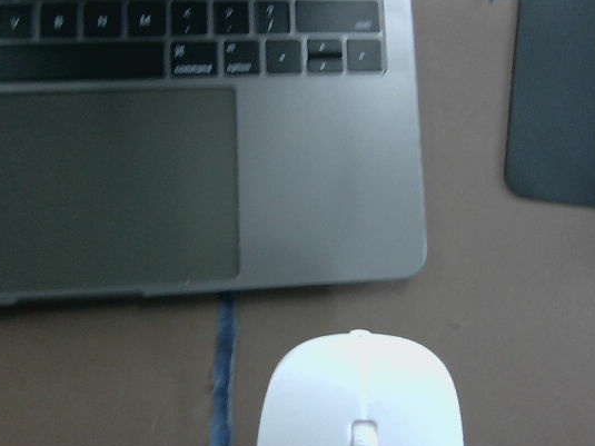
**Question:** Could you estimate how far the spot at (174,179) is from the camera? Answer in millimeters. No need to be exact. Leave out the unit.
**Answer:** 237

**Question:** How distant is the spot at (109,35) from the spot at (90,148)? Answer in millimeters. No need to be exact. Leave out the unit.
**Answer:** 54

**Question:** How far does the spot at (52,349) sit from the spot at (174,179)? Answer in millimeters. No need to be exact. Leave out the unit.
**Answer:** 91

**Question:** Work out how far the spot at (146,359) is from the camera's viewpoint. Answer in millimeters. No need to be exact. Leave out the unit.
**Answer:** 232

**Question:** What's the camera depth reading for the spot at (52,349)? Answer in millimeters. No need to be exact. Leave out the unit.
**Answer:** 231

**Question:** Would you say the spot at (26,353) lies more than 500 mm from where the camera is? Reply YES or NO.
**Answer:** NO

